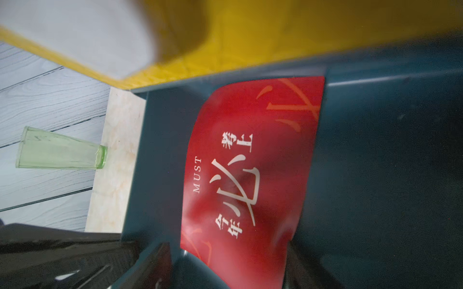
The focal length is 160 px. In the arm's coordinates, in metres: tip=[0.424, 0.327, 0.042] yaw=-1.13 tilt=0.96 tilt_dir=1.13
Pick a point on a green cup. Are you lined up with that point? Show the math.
Green cup: pixel (47, 149)
Going straight down, the gripper lands at: (232, 242)
Error right in the image ≈ -0.425 m
Error up in the image ≈ 0.101 m
Image right, in the arm's axes = (cos(yaw), sin(yaw)) = (cos(-1.13), sin(-1.13)) = (0.427, -0.904)
Image up, in the arm's axes = (-sin(yaw), cos(yaw)) = (0.904, 0.427)
Move = error right × image right + error up × image up = -0.425 × (0.427, -0.904) + 0.101 × (0.904, 0.427) = (-0.090, 0.427) m
Goal = tip + move = (0.424, 0.327) + (-0.090, 0.427) = (0.334, 0.754) m
Distance to move = √((-0.090)² + 0.427²) = 0.436 m
Lined up (within 0.02 m)? 0.436 ≥ 0.02, so no
